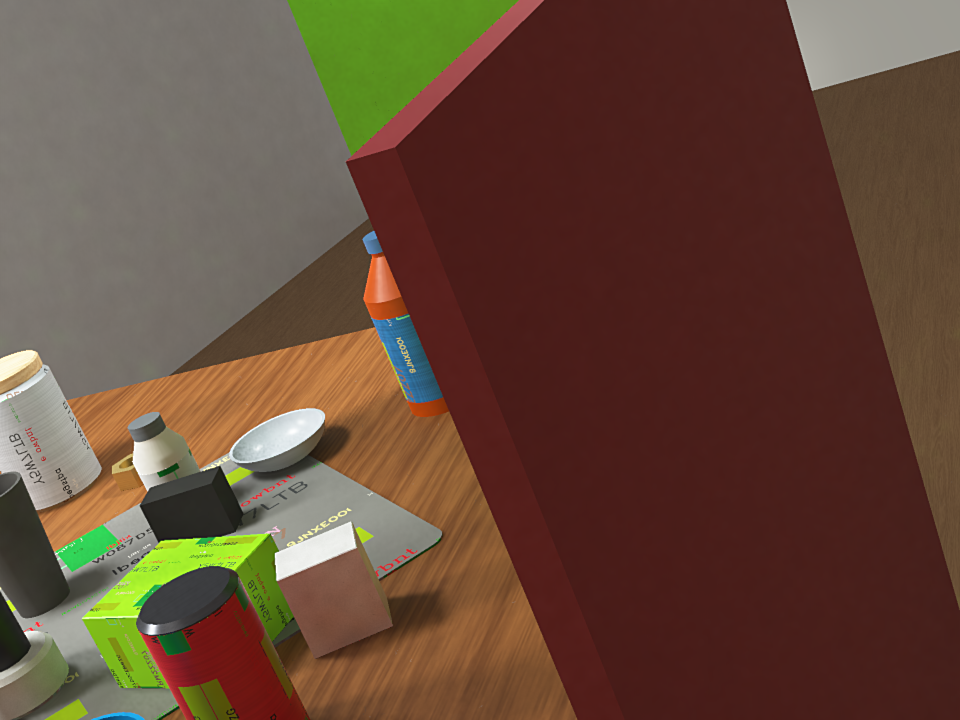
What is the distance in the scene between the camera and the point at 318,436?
4.216ft

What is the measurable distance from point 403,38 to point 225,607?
0.379m

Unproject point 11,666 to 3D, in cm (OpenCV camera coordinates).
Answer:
(-34.5, 22.5, 104.4)

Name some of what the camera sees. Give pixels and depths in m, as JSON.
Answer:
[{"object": "block", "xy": [192, 507], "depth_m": 1.197}]

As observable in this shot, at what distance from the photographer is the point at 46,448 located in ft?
4.582

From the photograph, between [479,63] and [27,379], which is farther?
[27,379]

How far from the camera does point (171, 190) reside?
5055 millimetres

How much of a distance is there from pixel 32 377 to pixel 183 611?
2.087 ft

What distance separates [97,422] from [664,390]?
1051 millimetres

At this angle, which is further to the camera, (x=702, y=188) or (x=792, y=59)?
(x=792, y=59)

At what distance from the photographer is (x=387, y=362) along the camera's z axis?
4.770 ft

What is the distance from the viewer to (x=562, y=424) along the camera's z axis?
580 millimetres

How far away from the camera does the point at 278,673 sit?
862 millimetres

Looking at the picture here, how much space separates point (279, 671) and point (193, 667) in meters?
0.058

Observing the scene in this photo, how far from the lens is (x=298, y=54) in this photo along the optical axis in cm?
568.6

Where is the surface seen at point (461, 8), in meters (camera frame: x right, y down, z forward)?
(-0.012, -0.225, 0.911)

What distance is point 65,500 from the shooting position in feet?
4.644

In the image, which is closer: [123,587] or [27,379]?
[123,587]
